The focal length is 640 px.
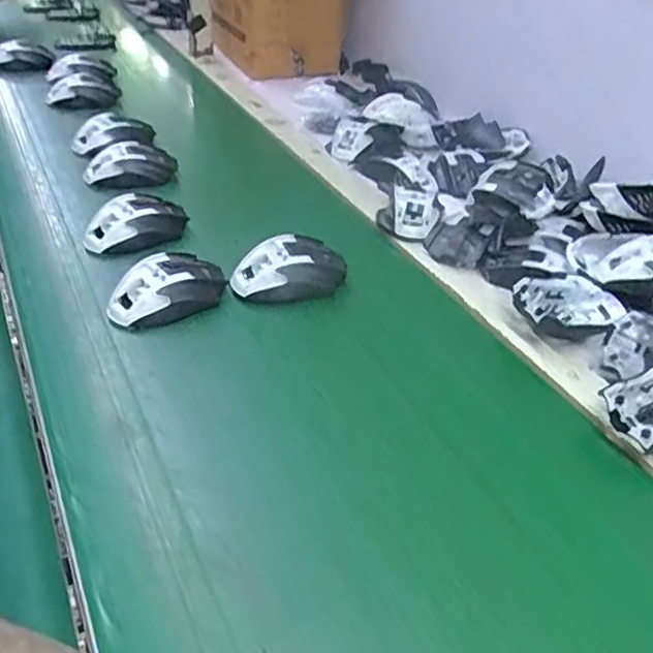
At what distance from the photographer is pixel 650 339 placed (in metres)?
0.564

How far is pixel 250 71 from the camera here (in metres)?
1.224

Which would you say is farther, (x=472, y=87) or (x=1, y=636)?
(x=472, y=87)

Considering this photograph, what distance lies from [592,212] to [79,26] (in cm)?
124.2

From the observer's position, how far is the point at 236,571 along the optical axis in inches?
17.16

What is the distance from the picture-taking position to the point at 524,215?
73.2cm

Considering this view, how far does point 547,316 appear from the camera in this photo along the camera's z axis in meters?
0.584

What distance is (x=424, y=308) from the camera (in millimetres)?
640

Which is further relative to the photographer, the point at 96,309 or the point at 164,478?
the point at 96,309

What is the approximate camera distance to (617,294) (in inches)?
25.00

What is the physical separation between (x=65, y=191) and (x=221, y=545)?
1.840 ft

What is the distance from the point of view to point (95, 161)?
2.729ft

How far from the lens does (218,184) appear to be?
829mm

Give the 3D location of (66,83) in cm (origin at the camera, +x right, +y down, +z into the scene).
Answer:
(-43.0, -40.3, 106.7)

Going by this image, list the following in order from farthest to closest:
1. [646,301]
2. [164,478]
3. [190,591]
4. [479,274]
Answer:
[479,274]
[646,301]
[164,478]
[190,591]

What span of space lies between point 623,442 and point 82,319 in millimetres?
485

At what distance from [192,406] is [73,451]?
0.321 ft

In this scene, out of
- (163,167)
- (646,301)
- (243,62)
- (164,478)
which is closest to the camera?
(164,478)

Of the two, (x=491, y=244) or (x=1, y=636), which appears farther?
(x=491, y=244)

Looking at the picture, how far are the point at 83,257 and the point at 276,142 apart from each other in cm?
29.9

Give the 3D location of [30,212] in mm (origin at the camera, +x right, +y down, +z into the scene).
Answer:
(-348, -134, 758)

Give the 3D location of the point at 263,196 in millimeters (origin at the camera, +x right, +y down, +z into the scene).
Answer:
(-79, -164, 814)

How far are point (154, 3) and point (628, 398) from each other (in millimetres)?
1530
